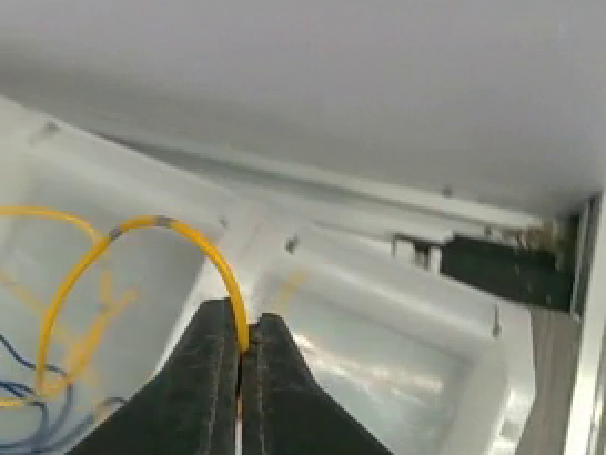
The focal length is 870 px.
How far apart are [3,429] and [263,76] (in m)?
0.19

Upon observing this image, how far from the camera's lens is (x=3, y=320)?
39.2cm

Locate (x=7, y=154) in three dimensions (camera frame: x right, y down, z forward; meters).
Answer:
(-0.125, -0.031, 0.361)

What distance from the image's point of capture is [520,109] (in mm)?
353

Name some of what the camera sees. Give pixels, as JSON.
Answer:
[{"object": "yellow cable", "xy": [63, 289]}]

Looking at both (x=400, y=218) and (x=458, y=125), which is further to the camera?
(x=400, y=218)

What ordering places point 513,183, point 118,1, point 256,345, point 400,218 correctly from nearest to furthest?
point 256,345
point 118,1
point 513,183
point 400,218

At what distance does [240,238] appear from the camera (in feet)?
1.15

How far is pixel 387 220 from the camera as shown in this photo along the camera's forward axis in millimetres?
463

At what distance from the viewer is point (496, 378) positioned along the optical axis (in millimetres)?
344

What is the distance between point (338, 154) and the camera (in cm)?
44.5

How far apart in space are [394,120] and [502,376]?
122 millimetres

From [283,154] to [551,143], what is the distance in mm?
143

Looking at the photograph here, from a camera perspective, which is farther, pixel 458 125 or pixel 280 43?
pixel 458 125

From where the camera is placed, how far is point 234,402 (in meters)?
0.10

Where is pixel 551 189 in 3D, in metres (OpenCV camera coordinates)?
(0.122, -0.019, 0.435)

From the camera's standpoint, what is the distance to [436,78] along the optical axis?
1.119ft

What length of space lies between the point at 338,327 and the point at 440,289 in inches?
2.12
